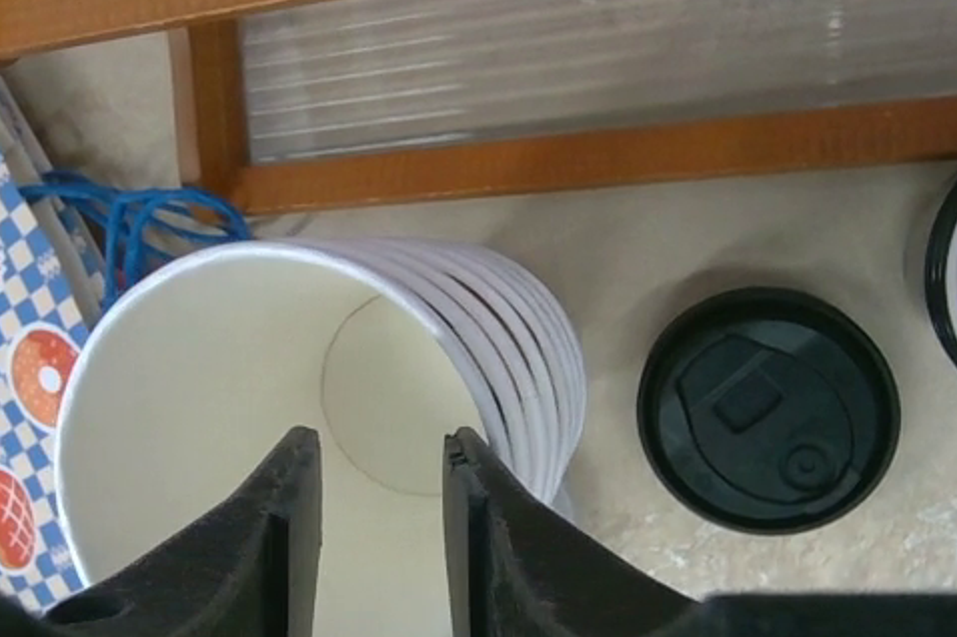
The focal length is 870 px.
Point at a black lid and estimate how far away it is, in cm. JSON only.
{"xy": [765, 383], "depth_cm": 30.2}
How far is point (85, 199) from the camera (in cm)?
39.5
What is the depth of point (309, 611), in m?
0.127
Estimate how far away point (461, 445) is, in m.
0.134
